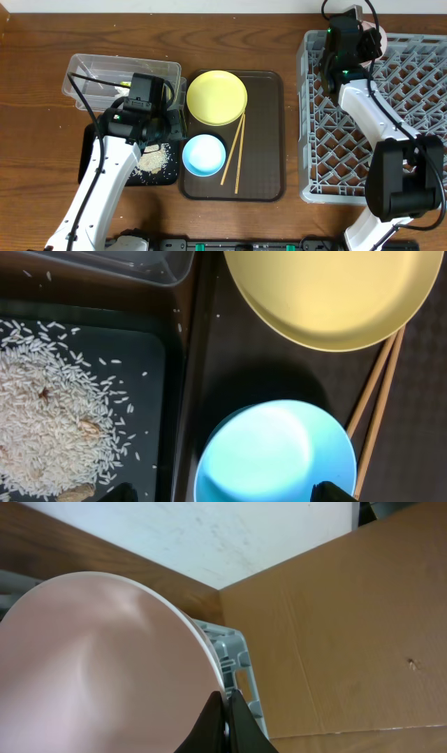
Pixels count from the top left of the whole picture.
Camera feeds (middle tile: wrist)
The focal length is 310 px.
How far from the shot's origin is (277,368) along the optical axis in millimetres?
251

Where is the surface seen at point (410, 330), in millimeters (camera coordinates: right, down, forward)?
(167, -41, 276)

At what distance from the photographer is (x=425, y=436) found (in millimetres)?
292

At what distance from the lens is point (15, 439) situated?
20.5cm

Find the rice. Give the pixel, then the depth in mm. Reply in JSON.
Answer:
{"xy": [21, 427], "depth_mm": 204}

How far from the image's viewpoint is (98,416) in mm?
224

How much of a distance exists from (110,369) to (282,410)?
0.441ft

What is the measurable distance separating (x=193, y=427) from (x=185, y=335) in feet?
0.234

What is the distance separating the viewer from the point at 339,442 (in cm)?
22.9

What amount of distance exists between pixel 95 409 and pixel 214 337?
0.103 metres

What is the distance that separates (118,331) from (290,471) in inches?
7.05

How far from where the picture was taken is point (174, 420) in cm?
23.7

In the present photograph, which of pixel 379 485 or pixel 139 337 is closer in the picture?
pixel 139 337

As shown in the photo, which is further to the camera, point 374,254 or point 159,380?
point 374,254

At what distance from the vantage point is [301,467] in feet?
0.862

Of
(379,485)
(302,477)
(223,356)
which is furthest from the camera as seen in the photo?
(379,485)

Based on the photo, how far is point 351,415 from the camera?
0.890 ft

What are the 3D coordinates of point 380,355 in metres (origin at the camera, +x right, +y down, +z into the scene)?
(0.137, -0.018, 0.269)
